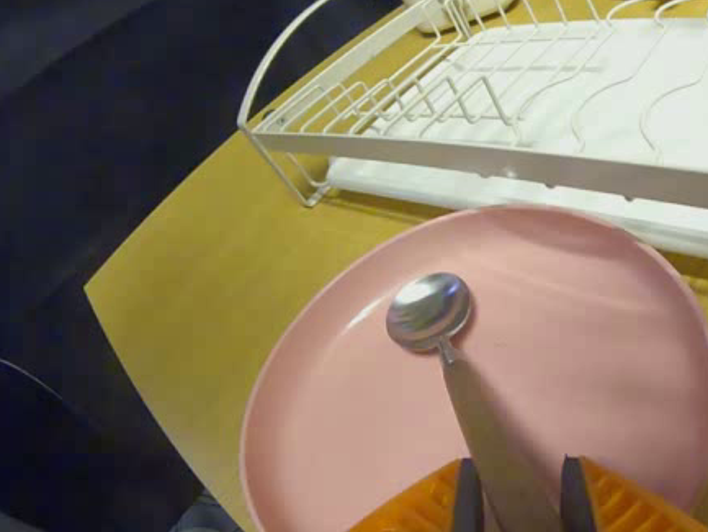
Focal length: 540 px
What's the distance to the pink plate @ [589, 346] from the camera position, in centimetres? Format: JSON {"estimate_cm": 18.9}
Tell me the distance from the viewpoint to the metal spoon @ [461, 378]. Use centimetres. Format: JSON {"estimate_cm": 19.8}
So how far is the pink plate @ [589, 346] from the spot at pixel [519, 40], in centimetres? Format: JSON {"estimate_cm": 34.9}
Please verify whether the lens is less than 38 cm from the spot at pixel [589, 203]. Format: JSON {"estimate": true}
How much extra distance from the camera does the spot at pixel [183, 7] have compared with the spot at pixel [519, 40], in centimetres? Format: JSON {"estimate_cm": 46.7}
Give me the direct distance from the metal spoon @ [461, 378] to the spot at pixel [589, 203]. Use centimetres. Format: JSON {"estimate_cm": 12.1}
